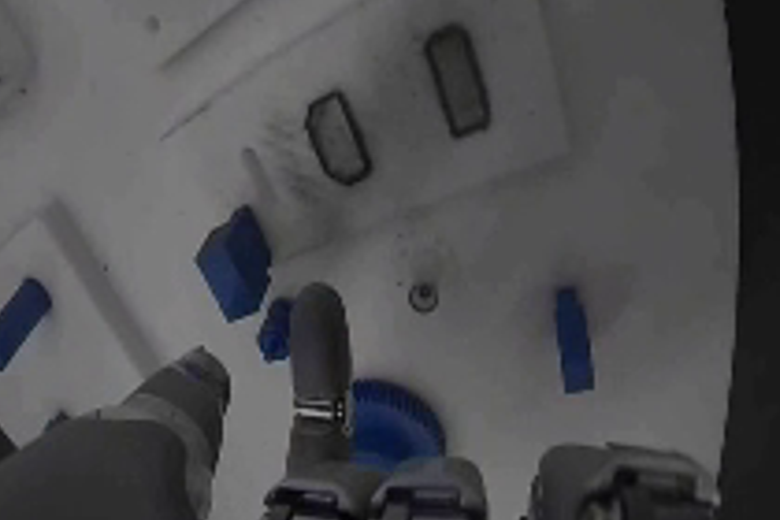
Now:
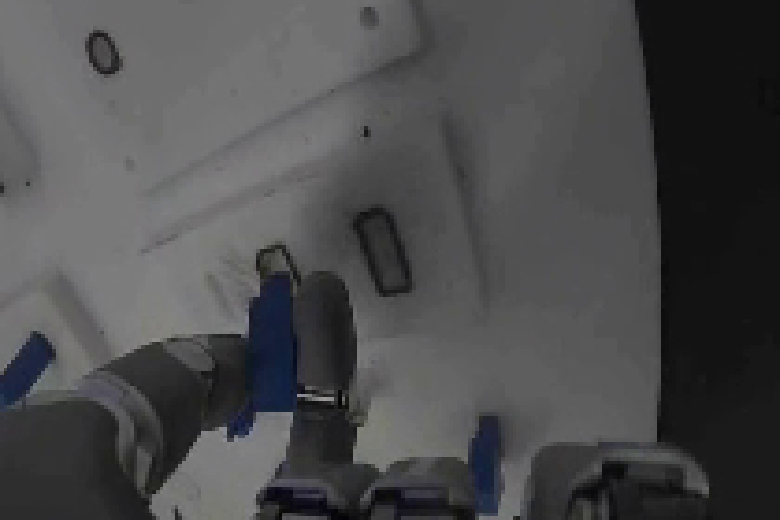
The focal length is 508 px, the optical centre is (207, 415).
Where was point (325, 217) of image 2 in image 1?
[390, 45]
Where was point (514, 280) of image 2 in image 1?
[593, 110]
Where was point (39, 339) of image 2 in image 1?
[31, 286]
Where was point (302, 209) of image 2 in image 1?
[363, 41]
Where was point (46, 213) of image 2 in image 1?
[43, 124]
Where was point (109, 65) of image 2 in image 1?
out of view
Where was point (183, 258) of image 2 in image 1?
[215, 132]
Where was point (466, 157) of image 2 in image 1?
out of view
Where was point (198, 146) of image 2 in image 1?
out of view
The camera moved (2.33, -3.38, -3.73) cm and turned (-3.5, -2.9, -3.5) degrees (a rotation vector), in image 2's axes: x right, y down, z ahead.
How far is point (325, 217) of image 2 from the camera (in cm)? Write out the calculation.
Match in image 1: (390, 45)
Lens distortion: too large to triangulate
Estimated depth: about 14.5 cm
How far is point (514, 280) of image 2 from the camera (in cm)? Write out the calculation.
Match in image 1: (593, 110)
Lens distortion: too large to triangulate
Estimated depth: about 13.2 cm
